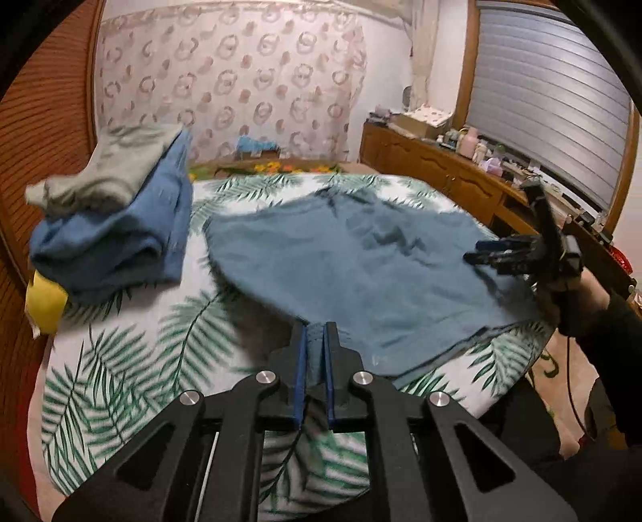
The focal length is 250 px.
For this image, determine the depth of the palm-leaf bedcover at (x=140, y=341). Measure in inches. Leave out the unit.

6.1

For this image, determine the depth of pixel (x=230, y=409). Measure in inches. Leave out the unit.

2.4

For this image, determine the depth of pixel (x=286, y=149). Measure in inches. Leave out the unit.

73.0

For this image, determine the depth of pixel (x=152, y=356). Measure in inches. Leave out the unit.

5.9

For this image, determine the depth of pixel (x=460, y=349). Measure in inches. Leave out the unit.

7.4

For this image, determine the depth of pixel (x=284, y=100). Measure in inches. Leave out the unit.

63.0

